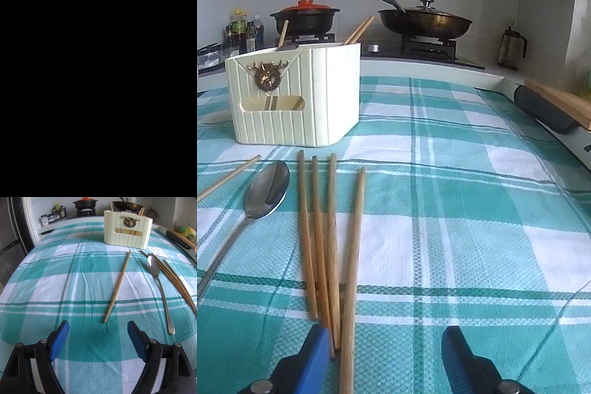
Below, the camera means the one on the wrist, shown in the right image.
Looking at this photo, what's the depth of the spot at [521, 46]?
1008 millimeters
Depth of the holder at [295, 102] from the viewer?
326 millimeters
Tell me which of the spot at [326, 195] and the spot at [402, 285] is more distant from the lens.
the spot at [326, 195]
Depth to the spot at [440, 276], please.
188 millimeters
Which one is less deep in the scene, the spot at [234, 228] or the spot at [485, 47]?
the spot at [234, 228]
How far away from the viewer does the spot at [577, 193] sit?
315 millimeters
